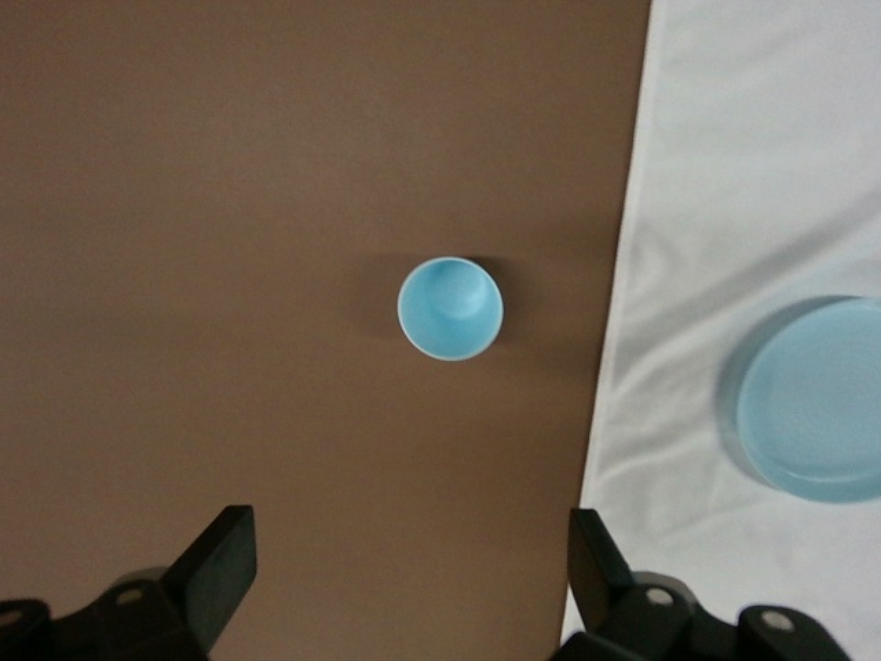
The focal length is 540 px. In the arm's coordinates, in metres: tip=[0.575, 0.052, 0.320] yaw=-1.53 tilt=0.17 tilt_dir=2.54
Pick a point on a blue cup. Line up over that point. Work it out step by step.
Blue cup: pixel (452, 309)
Where the gripper would land: (468, 336)
Error right in the image ≈ -0.014 m
Error up in the image ≈ 0.018 m
Image right, in the arm's axes = (cos(yaw), sin(yaw)) = (cos(-1.53), sin(-1.53)) = (0.041, -0.999)
Image up, in the arm's axes = (-sin(yaw), cos(yaw)) = (0.999, 0.041)
Move = error right × image right + error up × image up = -0.014 × (0.041, -0.999) + 0.018 × (0.999, 0.041) = (0.017, 0.015) m
Goal = tip + move = (0.575, 0.052) + (0.017, 0.015) = (0.592, 0.067) m
Distance to move = √(0.017² + 0.015²) = 0.023 m
Lined up to begin with (within 0.02 m)? 0.023 ≥ 0.02, so no
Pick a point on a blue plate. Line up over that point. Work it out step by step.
Blue plate: pixel (815, 401)
Where the gripper would land: (468, 336)
Error right in the image ≈ 0.299 m
Error up in the image ≈ -0.065 m
Image right, in the arm's axes = (cos(yaw), sin(yaw)) = (cos(-1.53), sin(-1.53)) = (0.041, -0.999)
Image up, in the arm's axes = (-sin(yaw), cos(yaw)) = (0.999, 0.041)
Move = error right × image right + error up × image up = 0.299 × (0.041, -0.999) + (-0.065) × (0.999, 0.041) = (-0.053, -0.301) m
Goal = tip + move = (0.575, 0.052) + (-0.053, -0.301) = (0.522, -0.249) m
Distance to move = √((-0.053)² + (-0.301)²) = 0.306 m
Lined up to begin with (within 0.02 m)? 0.306 ≥ 0.02, so no
